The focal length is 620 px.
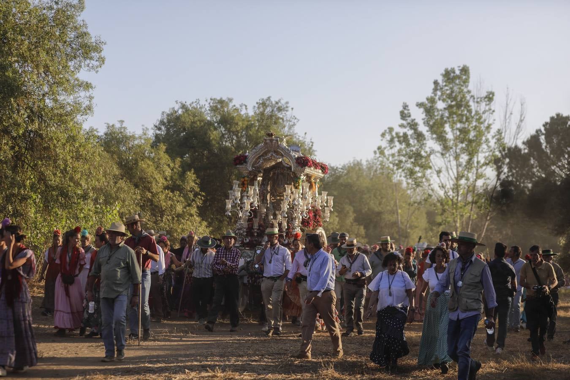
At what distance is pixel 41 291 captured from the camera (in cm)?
1944

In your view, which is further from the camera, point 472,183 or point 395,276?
point 472,183

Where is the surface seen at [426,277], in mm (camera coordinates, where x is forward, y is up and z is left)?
(10016, -1422, -2299)

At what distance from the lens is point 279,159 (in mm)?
18609

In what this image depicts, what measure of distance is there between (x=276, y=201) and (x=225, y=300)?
562 cm

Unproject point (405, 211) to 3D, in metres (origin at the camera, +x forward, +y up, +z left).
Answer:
(67.94, -2.39, -13.22)

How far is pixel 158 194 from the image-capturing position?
110ft

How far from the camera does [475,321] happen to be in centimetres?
771

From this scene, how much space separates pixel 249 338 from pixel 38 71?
10027 mm

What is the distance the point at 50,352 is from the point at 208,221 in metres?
28.7

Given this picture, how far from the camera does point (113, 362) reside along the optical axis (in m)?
8.83

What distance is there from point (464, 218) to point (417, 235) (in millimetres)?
33010

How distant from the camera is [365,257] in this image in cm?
1288

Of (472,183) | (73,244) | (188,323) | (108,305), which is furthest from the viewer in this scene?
(472,183)

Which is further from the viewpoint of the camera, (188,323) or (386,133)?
(386,133)

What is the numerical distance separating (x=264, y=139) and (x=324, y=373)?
10.9 meters

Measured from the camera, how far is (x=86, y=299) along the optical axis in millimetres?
11562

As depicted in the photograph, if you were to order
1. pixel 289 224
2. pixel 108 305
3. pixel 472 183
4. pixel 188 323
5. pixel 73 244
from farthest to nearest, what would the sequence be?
pixel 472 183
pixel 289 224
pixel 188 323
pixel 73 244
pixel 108 305

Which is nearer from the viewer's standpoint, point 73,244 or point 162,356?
point 162,356

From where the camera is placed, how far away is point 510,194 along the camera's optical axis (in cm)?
2548

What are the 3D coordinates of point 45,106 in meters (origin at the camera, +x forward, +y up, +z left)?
(17.16, 2.33, 6.66)

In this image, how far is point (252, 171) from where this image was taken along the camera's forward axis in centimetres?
1888

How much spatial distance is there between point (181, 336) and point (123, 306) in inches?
139
